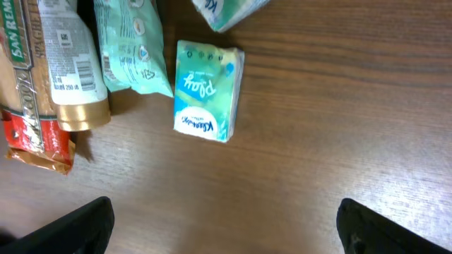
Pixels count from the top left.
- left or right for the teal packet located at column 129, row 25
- left
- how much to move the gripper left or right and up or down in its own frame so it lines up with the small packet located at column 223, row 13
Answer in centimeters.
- left: 0.1 cm / up: 7.7 cm
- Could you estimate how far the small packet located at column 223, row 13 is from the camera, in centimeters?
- about 16.3 cm
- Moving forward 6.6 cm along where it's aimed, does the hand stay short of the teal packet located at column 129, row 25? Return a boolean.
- true
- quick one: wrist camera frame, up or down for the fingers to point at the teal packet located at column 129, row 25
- up
